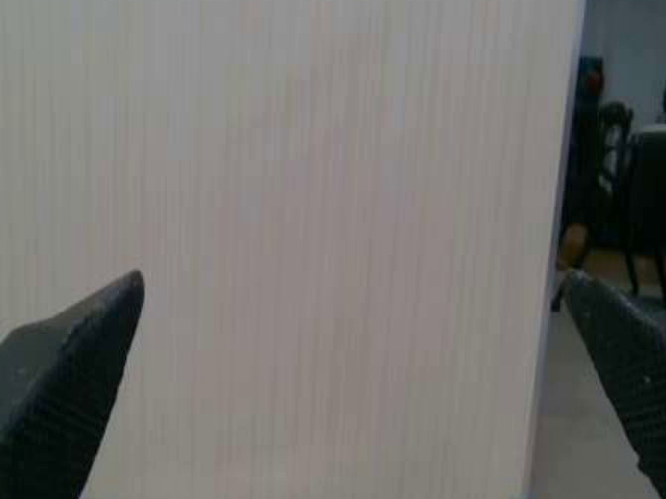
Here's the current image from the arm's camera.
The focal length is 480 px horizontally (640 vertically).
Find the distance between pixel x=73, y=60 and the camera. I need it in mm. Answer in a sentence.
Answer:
The depth at pixel x=73, y=60 is 682 mm.
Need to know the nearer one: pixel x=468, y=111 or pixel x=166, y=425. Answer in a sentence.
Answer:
From the camera's viewpoint, the closer of pixel x=468, y=111 and pixel x=166, y=425 is pixel x=468, y=111.
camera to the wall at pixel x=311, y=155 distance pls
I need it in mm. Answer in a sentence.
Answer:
The picture puts the wall at pixel x=311, y=155 at a depth of 671 mm.
